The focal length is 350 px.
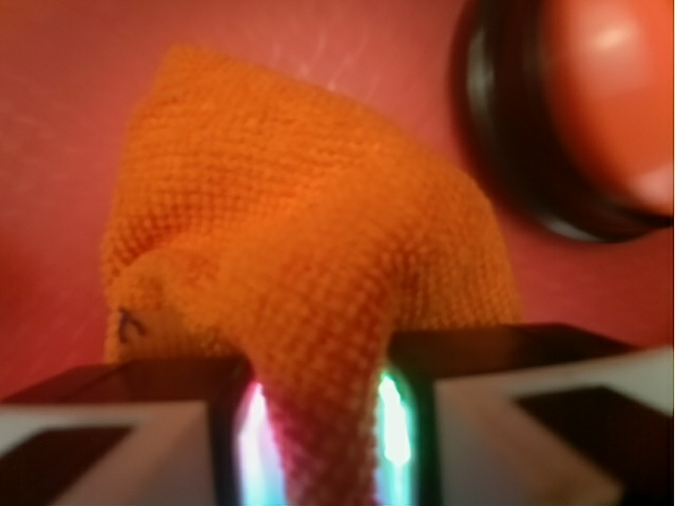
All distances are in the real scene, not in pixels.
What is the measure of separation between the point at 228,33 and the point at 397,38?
0.144ft

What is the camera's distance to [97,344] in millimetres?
94

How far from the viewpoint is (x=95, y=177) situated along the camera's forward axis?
3.54 inches

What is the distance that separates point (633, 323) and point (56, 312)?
174 mm

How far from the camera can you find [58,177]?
90 mm

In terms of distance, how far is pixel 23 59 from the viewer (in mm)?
86

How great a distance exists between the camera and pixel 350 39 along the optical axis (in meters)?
0.088

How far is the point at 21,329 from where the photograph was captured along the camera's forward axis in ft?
0.306

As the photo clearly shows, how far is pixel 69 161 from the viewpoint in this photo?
89 mm

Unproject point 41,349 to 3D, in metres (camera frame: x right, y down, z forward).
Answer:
(-0.080, 0.026, 0.094)

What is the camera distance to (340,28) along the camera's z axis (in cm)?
8.8

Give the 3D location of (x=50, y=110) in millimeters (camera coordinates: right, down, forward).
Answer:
(-74, -40, 88)

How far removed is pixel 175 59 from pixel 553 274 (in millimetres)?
120

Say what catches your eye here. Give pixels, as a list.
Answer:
- orange cloth (305,265)

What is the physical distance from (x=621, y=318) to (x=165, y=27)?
158 millimetres
